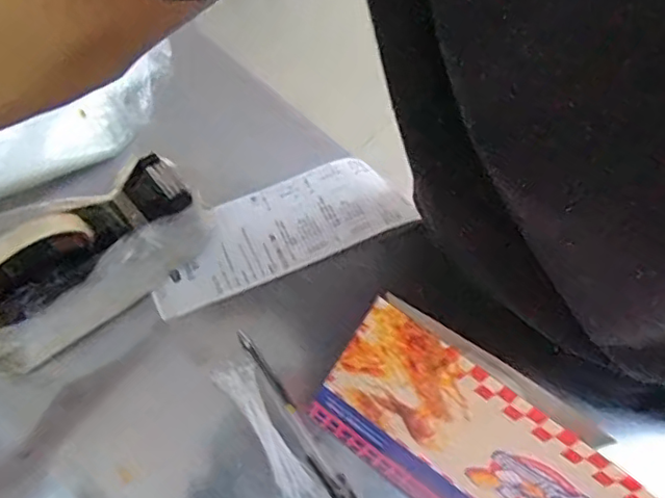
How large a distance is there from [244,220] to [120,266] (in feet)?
0.41

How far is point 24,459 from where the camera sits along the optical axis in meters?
0.66

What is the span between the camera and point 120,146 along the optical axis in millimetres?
505

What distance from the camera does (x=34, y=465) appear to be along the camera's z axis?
667 mm

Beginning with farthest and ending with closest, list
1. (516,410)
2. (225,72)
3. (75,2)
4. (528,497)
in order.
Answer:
(225,72)
(528,497)
(516,410)
(75,2)

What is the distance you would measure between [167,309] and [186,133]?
0.547ft

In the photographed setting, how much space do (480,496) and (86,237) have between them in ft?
0.98

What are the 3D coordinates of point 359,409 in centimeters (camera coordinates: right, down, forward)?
(1.6, 10.4, 39.8)

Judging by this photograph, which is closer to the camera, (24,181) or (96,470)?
(24,181)

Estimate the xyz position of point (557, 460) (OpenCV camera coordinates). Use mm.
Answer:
(113, 108, 322)

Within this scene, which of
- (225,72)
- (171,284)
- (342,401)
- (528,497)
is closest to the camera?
(528,497)

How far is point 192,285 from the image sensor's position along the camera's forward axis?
18.34 inches

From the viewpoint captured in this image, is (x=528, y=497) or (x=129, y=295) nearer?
(x=528, y=497)

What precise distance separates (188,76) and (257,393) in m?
0.28

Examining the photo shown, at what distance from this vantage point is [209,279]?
472mm

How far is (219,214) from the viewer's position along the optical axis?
1.628 ft

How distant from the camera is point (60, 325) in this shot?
1.298 ft

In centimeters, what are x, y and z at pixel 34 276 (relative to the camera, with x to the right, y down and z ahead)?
(-19.0, 1.7, 36.6)

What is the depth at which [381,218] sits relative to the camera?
0.51 meters

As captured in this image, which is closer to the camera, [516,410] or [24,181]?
[516,410]

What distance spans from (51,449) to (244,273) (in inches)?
15.28

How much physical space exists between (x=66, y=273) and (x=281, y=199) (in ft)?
0.64

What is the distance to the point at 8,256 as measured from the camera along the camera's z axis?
35.0cm
